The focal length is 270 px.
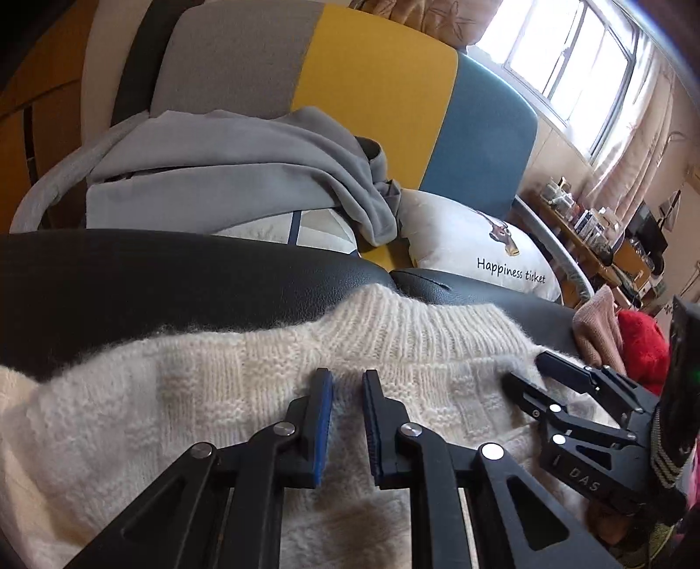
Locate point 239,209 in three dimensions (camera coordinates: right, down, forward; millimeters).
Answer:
(-147, -135, 345)

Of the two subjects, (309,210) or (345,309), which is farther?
(309,210)

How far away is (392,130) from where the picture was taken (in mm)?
551

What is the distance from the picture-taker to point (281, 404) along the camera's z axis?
11.1cm

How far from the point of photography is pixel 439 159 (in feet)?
2.025

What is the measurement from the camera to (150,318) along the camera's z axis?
0.124 meters

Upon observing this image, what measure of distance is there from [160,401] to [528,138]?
1026 mm

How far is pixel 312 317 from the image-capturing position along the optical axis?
0.161 m

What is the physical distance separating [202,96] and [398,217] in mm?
563

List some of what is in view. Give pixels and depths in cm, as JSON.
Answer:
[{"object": "white sweater", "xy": [228, 394], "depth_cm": 10.9}]

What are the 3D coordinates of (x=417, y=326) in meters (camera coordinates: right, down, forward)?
(0.043, 0.012, 0.157)

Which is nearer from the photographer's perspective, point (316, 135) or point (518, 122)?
point (316, 135)

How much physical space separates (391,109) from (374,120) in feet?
0.172

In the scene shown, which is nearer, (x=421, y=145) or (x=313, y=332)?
(x=313, y=332)

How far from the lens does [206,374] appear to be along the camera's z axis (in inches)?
4.43

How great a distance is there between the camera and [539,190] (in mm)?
973

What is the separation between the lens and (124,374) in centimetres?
9.7

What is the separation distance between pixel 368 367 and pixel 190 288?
0.114 m
